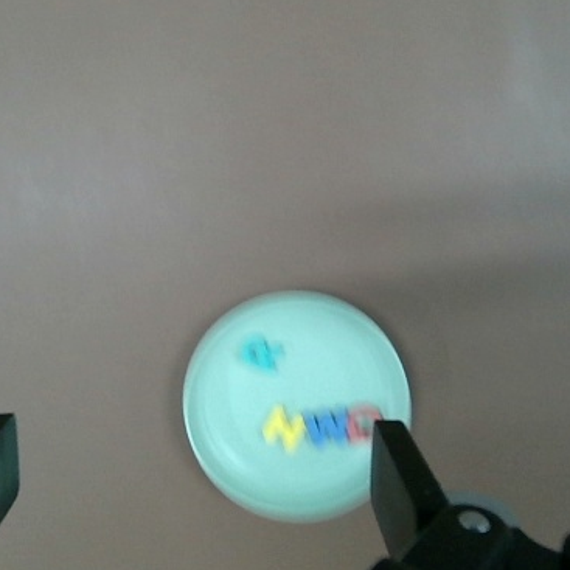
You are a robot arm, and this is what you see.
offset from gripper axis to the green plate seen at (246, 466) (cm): right 2, down 20
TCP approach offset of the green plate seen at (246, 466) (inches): 15
